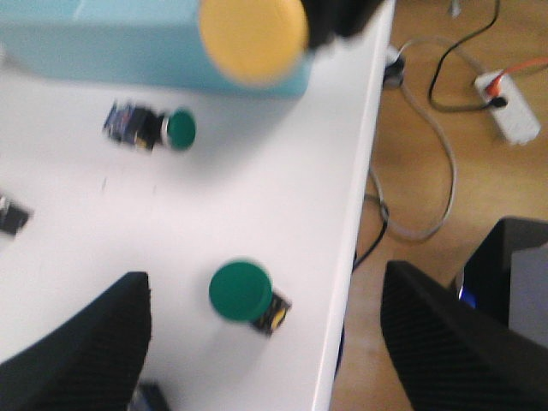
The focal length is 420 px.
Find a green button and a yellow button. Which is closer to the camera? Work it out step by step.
Green button: pixel (241, 287), depth ≈ 24.4 cm
Yellow button: pixel (255, 38), depth ≈ 13.4 cm
Comparison: 13.4 < 24.4
Answer: yellow button
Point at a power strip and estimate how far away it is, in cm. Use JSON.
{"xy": [518, 124], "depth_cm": 108.9}
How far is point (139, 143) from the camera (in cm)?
37.9
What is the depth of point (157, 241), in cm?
35.4
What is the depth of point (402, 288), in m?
0.101
